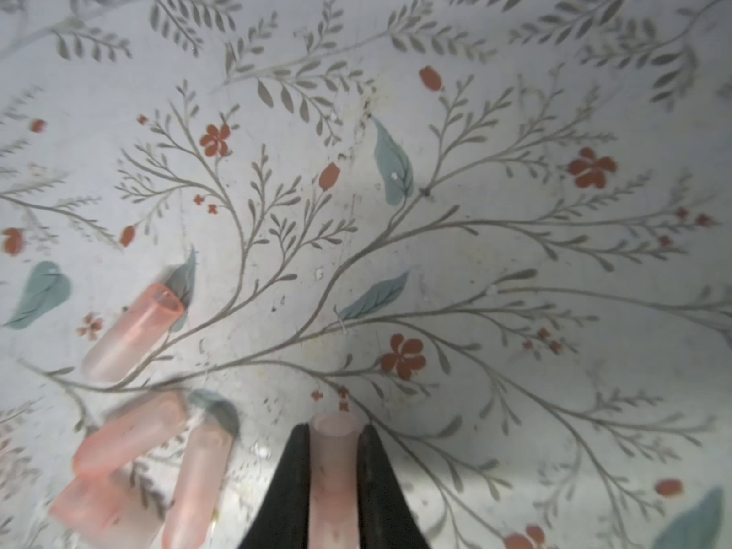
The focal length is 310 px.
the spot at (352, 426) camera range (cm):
9
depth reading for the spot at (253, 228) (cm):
11
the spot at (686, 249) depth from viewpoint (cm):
11
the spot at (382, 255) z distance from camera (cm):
11
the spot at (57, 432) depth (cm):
11
